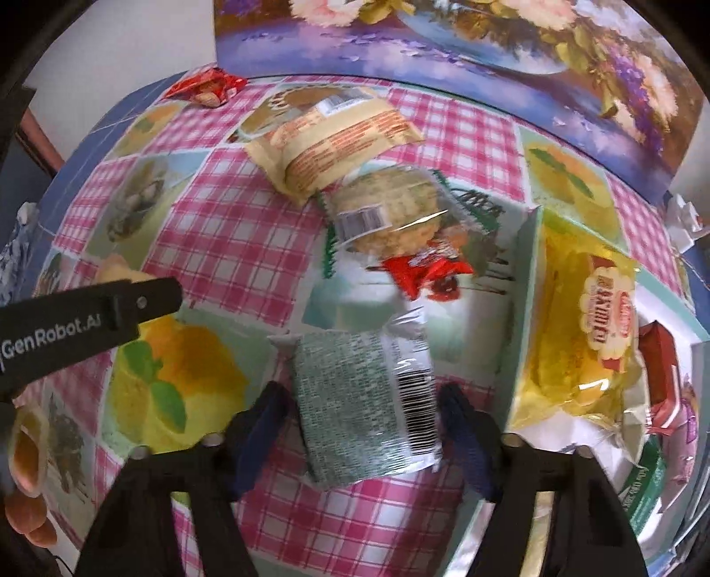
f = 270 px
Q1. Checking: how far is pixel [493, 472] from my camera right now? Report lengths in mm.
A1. 62mm

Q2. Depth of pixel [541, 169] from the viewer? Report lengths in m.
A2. 0.165m

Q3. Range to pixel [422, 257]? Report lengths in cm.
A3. 12.5cm

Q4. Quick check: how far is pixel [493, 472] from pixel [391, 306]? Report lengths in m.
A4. 0.090m

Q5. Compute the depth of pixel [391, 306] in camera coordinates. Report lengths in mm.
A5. 133mm

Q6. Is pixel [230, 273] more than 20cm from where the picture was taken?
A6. nope

